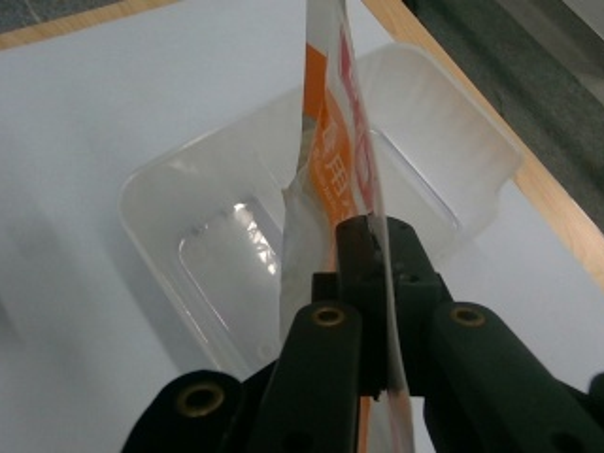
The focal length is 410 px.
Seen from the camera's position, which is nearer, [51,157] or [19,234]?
[19,234]

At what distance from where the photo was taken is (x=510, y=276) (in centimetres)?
33.2

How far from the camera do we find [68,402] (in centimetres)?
26.7

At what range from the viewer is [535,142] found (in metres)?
1.244

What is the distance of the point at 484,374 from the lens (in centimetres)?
5.6

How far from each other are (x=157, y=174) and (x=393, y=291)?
0.195 meters

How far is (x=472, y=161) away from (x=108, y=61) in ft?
1.032

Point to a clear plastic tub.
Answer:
(219,255)

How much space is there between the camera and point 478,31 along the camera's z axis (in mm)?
1384

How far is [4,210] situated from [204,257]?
0.469 feet

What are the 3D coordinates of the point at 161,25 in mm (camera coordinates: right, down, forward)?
(-128, -184, 385)

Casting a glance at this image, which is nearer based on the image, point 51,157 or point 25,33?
point 51,157

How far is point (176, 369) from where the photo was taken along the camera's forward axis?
28.0 cm

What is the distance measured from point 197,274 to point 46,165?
0.468 feet

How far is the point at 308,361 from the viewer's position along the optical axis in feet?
0.202

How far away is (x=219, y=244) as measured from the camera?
0.314 metres

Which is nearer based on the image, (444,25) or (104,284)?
(104,284)

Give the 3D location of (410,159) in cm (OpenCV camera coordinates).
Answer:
(9.5, -5.9, 35.2)
